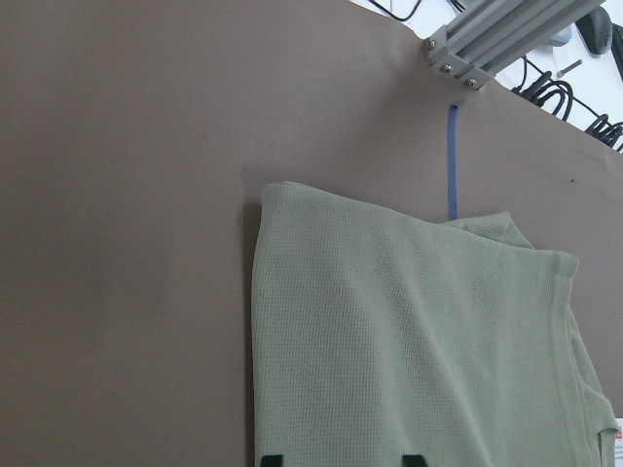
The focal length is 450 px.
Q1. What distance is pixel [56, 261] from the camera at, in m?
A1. Around 0.231 m.

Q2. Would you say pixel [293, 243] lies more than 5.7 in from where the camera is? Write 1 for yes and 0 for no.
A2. 1

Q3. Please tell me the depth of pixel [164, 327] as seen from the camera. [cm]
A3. Around 24.7 cm.

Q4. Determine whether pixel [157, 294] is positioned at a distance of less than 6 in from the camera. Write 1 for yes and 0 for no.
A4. 0

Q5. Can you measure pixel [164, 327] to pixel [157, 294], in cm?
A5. Around 1.9 cm.

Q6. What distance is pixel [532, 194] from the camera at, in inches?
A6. Around 18.0 in.

